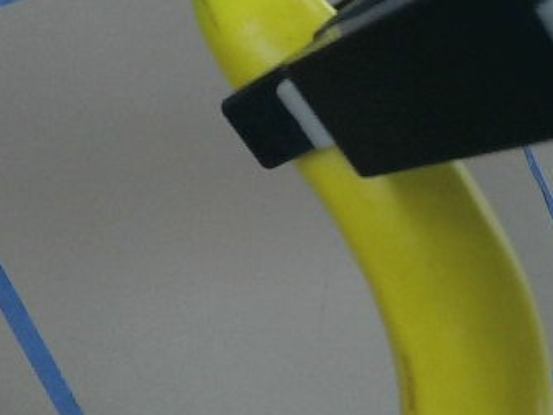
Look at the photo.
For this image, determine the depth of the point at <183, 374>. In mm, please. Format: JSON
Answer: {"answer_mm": 408}
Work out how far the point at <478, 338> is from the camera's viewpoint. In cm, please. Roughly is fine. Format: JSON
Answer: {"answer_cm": 19}
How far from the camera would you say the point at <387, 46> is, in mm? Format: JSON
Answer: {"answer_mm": 120}
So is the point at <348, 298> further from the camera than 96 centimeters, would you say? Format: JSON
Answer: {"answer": false}
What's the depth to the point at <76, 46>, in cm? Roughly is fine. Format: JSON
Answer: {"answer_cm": 39}
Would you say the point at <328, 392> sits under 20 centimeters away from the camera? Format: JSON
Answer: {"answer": false}
